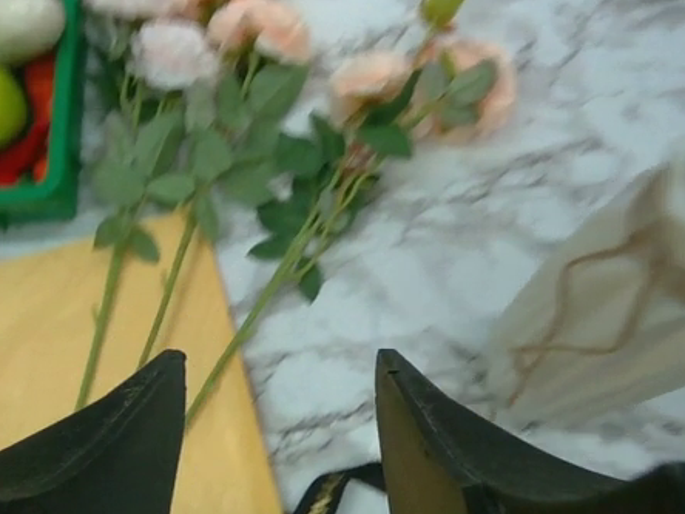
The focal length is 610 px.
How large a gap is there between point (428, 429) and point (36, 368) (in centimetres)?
37.9

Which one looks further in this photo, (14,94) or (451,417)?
(14,94)

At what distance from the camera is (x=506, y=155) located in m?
0.47

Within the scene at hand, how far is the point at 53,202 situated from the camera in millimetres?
411

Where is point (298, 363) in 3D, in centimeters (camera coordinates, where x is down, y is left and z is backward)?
(7.1, 3.0, -40.3)

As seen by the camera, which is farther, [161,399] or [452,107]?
[452,107]

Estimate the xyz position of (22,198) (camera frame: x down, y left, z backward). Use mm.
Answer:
(-38, 208, -380)

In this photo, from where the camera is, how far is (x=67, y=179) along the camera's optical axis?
39.6 centimetres

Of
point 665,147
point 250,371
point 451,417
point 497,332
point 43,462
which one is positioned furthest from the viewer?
point 665,147

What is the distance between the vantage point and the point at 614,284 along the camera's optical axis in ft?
0.71

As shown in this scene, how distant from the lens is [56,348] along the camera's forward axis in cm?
40.2

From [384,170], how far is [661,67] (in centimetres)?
23.8

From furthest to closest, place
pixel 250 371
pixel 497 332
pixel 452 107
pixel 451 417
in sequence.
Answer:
1. pixel 452 107
2. pixel 250 371
3. pixel 497 332
4. pixel 451 417

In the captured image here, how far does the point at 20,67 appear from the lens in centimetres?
43.2

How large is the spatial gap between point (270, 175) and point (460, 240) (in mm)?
146

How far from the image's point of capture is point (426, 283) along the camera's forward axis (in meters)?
0.43

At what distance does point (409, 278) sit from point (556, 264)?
172 mm

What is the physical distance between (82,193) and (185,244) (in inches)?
4.06

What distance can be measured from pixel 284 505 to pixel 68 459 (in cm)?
31.6

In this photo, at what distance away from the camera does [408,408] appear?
103mm

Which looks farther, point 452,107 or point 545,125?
point 545,125

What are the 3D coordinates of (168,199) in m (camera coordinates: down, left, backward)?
(-0.040, 0.122, -0.419)

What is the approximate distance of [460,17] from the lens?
1.691ft
